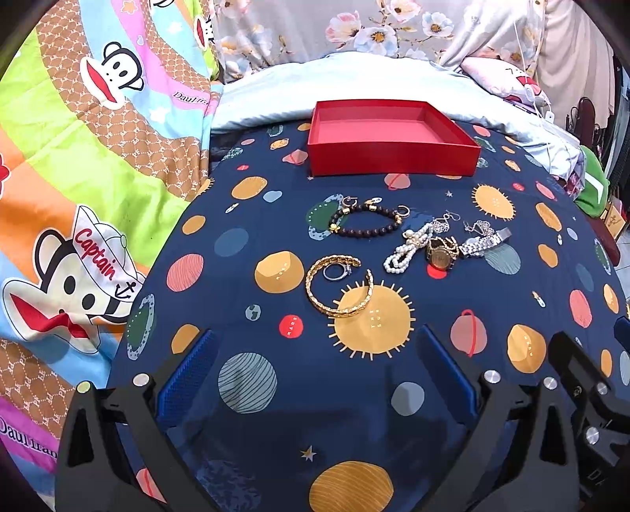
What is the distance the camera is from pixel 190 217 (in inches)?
11.72

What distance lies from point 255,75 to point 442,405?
119.7cm

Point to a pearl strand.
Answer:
(408,248)

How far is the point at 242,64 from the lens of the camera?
924 mm

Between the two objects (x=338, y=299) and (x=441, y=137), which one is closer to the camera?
(x=338, y=299)

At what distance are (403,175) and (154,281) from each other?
13.36 inches

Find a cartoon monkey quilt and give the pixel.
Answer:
(79, 177)

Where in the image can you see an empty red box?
(390, 136)

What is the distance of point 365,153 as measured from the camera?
283mm

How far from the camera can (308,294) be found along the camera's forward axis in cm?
20.0

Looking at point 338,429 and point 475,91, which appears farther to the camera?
point 475,91

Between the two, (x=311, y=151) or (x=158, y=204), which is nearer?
(x=311, y=151)

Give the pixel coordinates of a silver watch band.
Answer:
[482,242]

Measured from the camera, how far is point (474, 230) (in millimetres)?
227

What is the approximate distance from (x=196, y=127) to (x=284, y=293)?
467 mm

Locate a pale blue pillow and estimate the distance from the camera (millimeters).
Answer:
(354, 79), 640 millimeters

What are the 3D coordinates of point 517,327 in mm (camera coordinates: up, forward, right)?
(-63, 150, 179)

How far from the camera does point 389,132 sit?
399 millimetres

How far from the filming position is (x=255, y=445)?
4.93 inches

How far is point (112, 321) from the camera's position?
0.21 m

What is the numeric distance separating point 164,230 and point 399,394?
38.7 cm

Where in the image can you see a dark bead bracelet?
(364,227)

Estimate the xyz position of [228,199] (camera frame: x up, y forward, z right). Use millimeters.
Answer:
(77, 311, -119)
